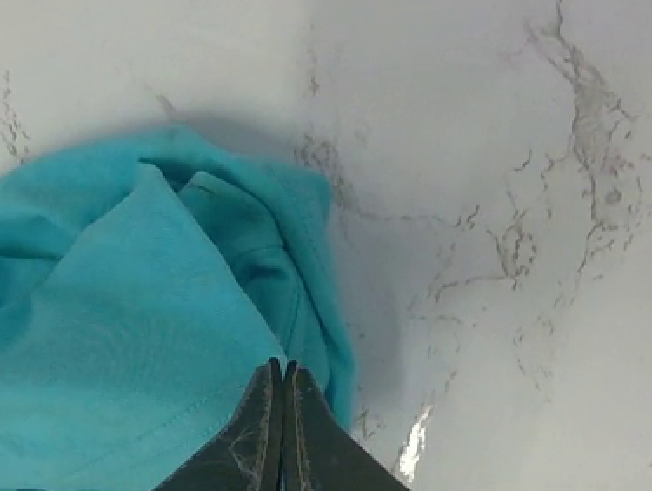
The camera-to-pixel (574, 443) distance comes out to 8.8 inches.
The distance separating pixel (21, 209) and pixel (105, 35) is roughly 2.5 inches.
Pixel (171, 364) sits 7.5 inches from the camera.
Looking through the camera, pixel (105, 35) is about 8.8 inches away.
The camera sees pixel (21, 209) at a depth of 9.0 inches.
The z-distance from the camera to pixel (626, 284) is 8.3 inches.
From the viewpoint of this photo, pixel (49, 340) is 7.7 inches away.
